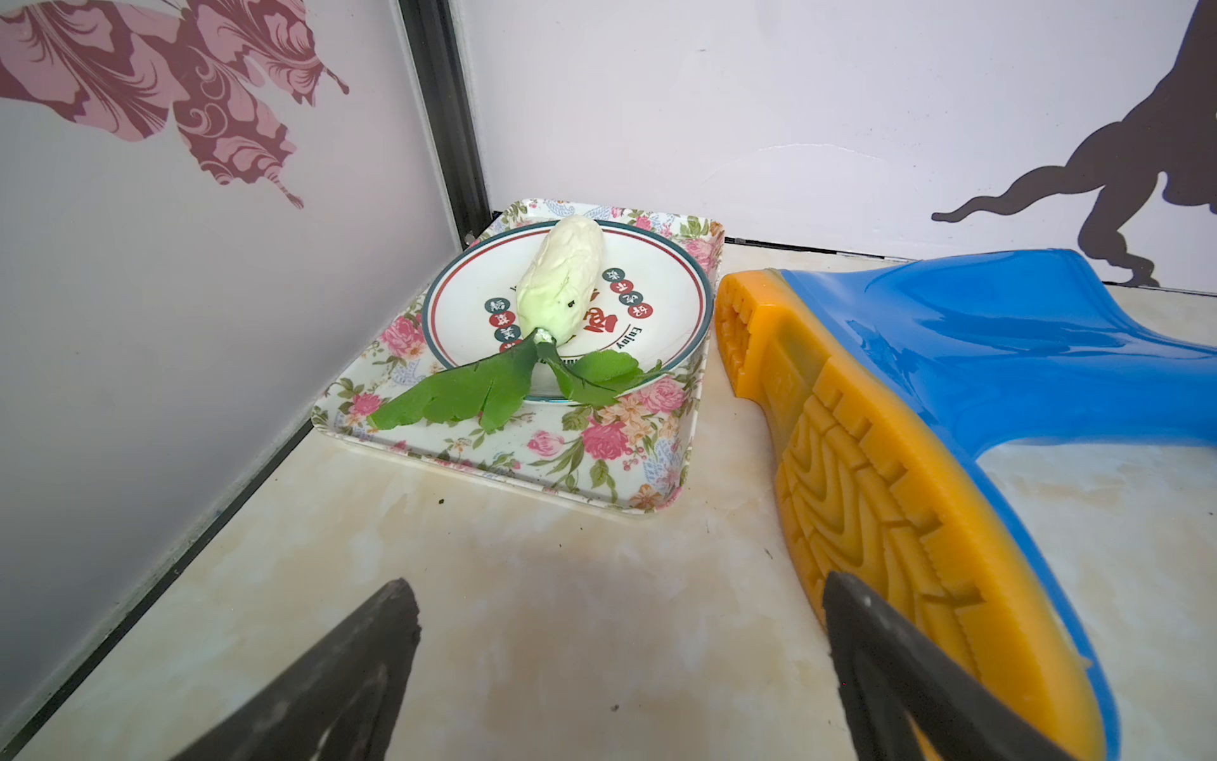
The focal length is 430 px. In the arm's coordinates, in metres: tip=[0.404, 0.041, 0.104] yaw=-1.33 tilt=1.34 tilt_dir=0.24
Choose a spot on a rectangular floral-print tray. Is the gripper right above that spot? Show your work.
Rectangular floral-print tray: pixel (606, 458)
Going straight down, the gripper lands at: (611, 720)
Error right in the image: about -0.003 m
Error up in the image: about 0.105 m
Image right, in the arm's axes = (cos(yaw), sin(yaw)) = (cos(-1.33), sin(-1.33)) = (0.238, -0.971)
Image up, in the arm's axes = (-sin(yaw), cos(yaw)) = (0.971, 0.238)
Move = error right * image right + error up * image up = -0.003 * (0.238, -0.971) + 0.105 * (0.971, 0.238) = (0.101, 0.028) m
New position = tip + move = (0.404, 0.041) + (0.101, 0.028) = (0.505, 0.069) m
Length of the move = sqrt(0.101^2 + 0.028^2) = 0.105 m
Lined up (within 0.02 m)? 0.105 >= 0.02, so no
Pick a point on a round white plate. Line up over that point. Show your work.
Round white plate: pixel (648, 312)
Going straight down, the gripper lands at: (611, 720)
Error right in the image: about 0.025 m
Error up in the image: about 0.216 m
Image right, in the arm's axes = (cos(yaw), sin(yaw)) = (cos(-1.33), sin(-1.33)) = (0.238, -0.971)
Image up, in the arm's axes = (-sin(yaw), cos(yaw)) = (0.971, 0.238)
Move = error right * image right + error up * image up = 0.025 * (0.238, -0.971) + 0.216 * (0.971, 0.238) = (0.216, 0.027) m
New position = tip + move = (0.404, 0.041) + (0.216, 0.027) = (0.620, 0.068) m
Length of the move = sqrt(0.216^2 + 0.027^2) = 0.218 m
Lined up to begin with (within 0.02 m)? 0.218 >= 0.02, so no
